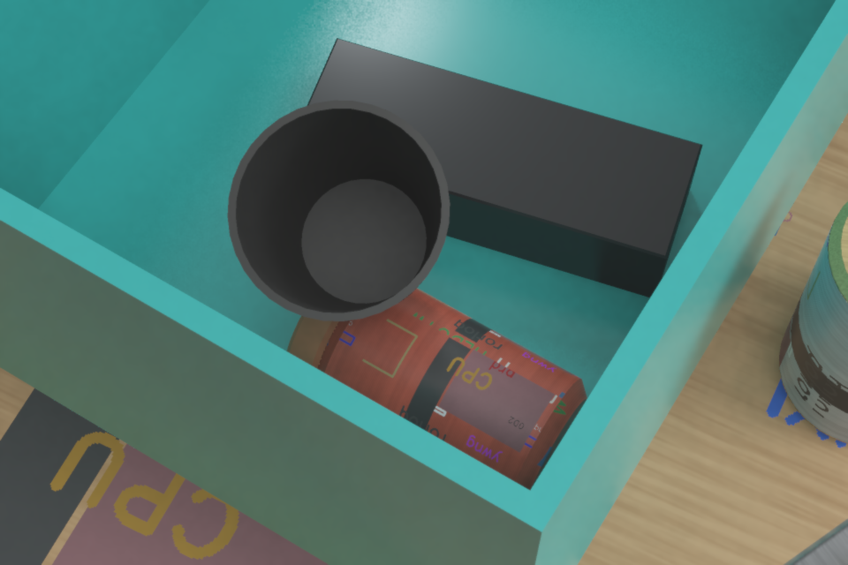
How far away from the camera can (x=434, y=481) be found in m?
0.59

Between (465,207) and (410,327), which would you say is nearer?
(410,327)

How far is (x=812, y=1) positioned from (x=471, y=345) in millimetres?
280

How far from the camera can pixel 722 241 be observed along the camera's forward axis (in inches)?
24.87

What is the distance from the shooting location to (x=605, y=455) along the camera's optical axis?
63.6cm

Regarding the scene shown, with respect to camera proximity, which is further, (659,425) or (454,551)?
(659,425)

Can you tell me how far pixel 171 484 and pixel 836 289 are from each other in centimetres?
28.6

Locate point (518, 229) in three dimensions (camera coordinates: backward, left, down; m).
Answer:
(-0.788, -0.041, -0.023)

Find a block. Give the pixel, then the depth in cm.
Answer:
(533, 168), 78.7 cm

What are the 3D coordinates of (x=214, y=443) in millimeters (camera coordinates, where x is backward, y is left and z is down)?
(-699, 81, 62)

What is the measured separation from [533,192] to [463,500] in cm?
22.0

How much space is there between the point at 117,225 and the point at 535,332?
0.19 meters

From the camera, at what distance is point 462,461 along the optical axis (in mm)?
587

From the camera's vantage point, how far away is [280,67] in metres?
0.86

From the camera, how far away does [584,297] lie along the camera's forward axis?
31.60 inches

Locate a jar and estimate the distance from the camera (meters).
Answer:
[450,380], 0.716 meters

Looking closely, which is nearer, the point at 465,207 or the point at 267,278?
the point at 267,278

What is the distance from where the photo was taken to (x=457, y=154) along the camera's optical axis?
790mm

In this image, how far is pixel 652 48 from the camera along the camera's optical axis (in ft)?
2.84
